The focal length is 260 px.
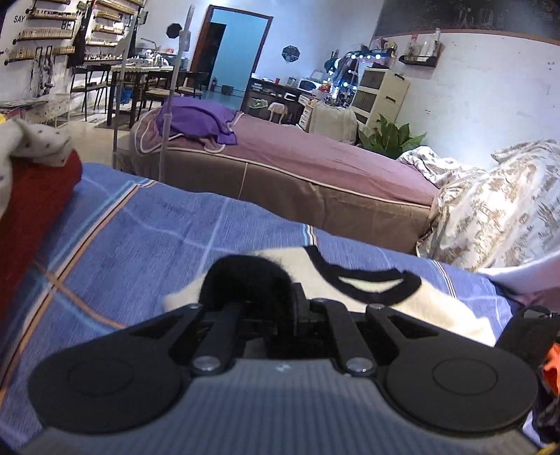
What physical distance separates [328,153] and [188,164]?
23.04 inches

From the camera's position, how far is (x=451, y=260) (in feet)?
2.872

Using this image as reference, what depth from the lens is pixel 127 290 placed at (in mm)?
260

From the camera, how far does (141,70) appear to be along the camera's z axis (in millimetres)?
2296

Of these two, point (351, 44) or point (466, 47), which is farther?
point (351, 44)

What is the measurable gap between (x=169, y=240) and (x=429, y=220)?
1.024 metres

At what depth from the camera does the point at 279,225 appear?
45.4 cm

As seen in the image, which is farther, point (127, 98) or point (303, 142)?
point (127, 98)

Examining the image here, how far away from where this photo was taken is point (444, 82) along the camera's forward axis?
5.276 ft

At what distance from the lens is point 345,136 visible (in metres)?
2.126

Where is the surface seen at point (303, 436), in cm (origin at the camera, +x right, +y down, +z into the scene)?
(0.4, 4.0, 3.8)

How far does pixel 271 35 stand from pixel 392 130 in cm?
349.1

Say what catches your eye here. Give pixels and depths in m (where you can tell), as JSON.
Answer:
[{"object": "blue checked bed sheet", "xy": [147, 227], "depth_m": 0.341}, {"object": "red garment", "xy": [31, 203]}]

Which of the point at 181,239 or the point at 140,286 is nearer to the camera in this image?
the point at 140,286

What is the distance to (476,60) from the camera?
125.3 centimetres

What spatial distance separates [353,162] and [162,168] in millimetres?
757

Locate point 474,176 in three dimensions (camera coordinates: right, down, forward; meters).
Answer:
(0.918, -0.232, 0.975)

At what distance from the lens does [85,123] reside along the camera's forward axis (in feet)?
7.921
